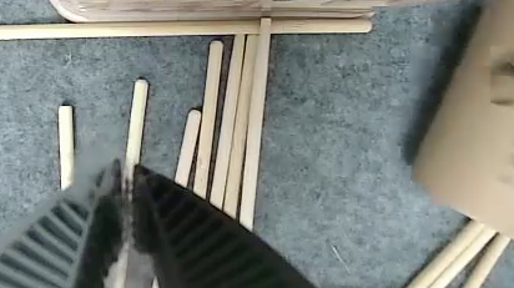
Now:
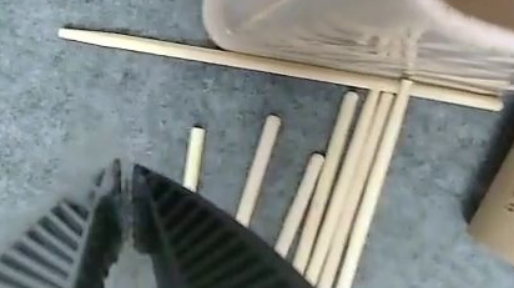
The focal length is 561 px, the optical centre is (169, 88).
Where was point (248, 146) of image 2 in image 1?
[123, 115]
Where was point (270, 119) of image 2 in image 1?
[138, 83]
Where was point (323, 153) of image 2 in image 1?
[200, 108]
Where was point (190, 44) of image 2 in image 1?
[40, 23]
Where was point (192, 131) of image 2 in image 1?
[60, 110]
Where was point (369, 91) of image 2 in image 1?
[234, 36]
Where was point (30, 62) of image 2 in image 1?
out of view
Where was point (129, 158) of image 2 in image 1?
[2, 150]
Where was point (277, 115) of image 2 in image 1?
[145, 78]
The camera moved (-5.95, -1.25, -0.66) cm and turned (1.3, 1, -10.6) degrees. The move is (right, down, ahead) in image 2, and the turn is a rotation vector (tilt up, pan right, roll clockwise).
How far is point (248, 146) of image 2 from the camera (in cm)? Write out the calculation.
In image 1: (123, 115)
Lens distortion: small
Without the rotation = (123, 115) rotated by (-1.3, -1, 10.6) degrees = (108, 118)
Shift in x = 108 − 248 = -140 px
Pixels from centre = 108 − 169 = -61 px
Depth = (focal length × move right − pixels from centre × move ahead) ÷ shift = (561 × (-5.95) − (-61) × (-0.66)) ÷ (-140) = (-3337.95 − 40.26) ÷ (-140) = -3378.21 ÷ (-140) = 24.1 cm
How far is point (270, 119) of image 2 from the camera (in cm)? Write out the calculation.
In image 1: (138, 83)
Lens distortion: small
Without the rotation = (138, 83) rotated by (-1.3, -1, 10.6) degrees = (129, 89)
Shift in x = 129 − 270 = -141 px
Pixels from centre = 129 − 169 = -40 px
Depth = (focal length × move right − pixels from centre × move ahead) ÷ shift = (561 × (-5.95) − (-40) × (-0.66)) ÷ (-141) = (-3337.95 − 26.4) ÷ (-141) = -3364.35 ÷ (-141) = 23.9 cm
